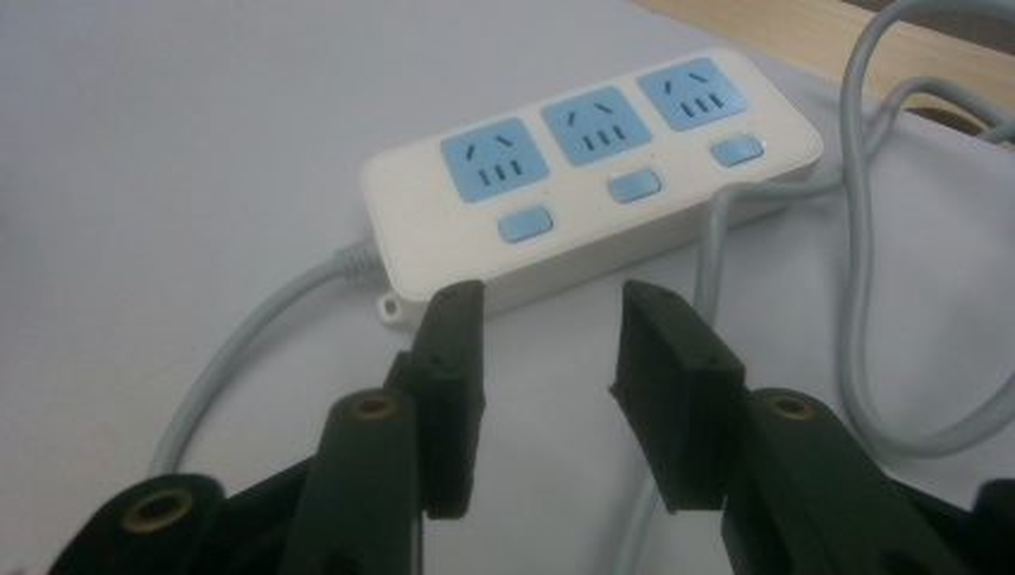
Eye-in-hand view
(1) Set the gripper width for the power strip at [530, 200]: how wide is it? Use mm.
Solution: 73
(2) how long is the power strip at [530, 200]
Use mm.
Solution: 165
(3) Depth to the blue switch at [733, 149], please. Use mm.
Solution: 191
